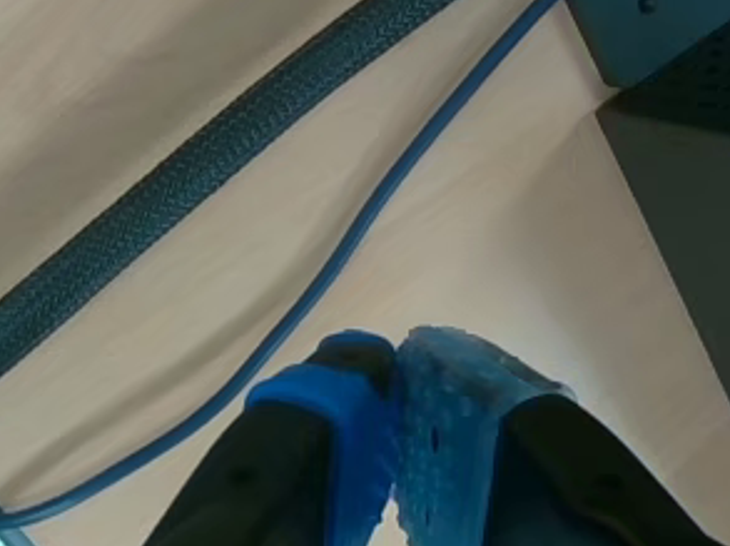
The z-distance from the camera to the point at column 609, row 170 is 0.333 m.
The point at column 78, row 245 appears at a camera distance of 0.264 m.
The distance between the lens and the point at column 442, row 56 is 0.309 m.
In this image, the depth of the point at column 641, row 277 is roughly 0.347 m.
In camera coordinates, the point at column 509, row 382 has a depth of 0.109 m.
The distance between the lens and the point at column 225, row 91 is 0.292 m.
